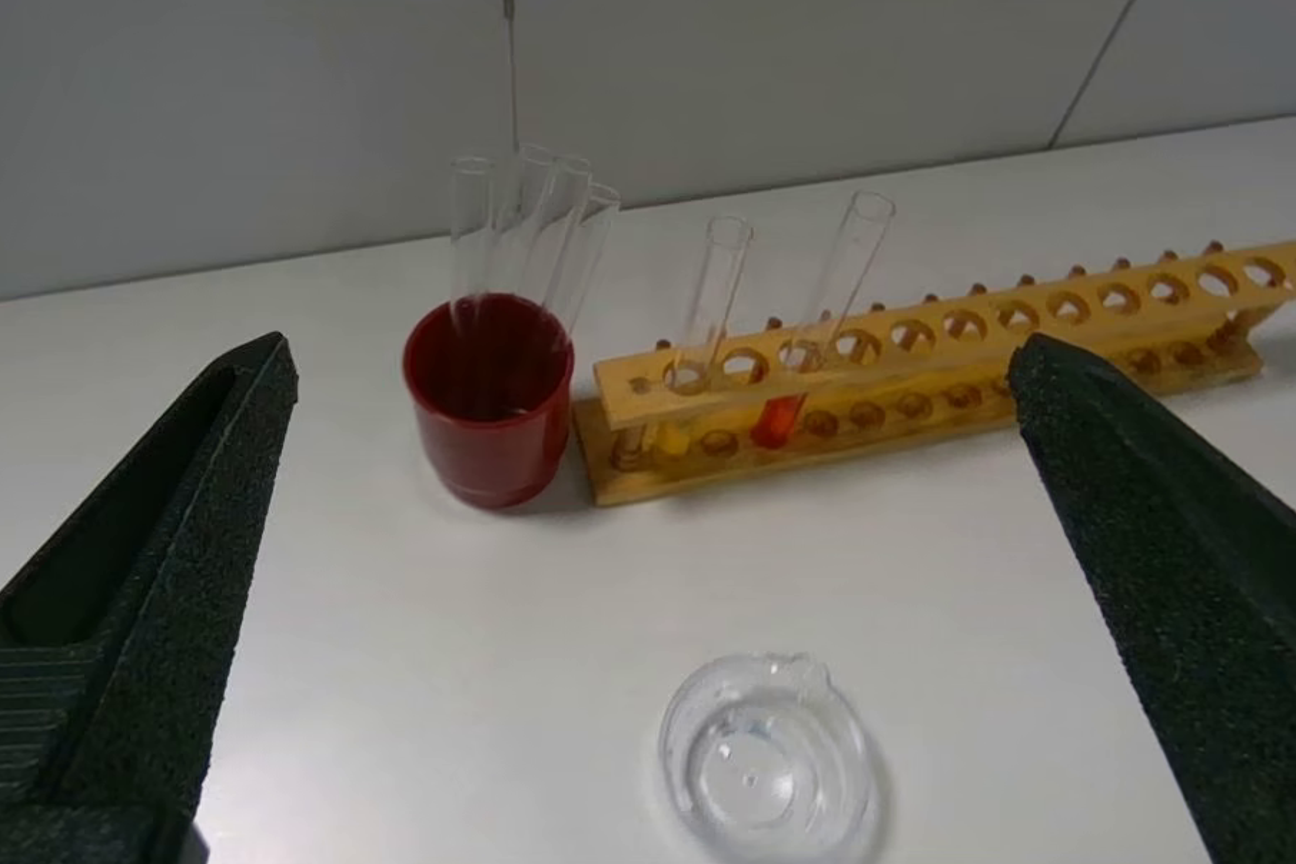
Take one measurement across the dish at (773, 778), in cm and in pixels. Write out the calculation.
Physical size ≈ 10.1 cm
Opposite edges: (660, 767), (877, 767)
Size in the image = 877 - 660 = 217 px
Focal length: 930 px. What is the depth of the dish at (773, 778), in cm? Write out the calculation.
Depth = focal length * physical size / size in the image = 930 * 10.1 / 217 = 43.3 cm
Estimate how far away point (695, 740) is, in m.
0.430
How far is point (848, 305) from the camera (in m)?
0.592
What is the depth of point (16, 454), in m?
0.535
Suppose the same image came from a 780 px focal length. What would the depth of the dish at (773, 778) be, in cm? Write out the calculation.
Depth = focal length * physical size / size in the image = 780 * 10.1 / 217 = 36.3 cm
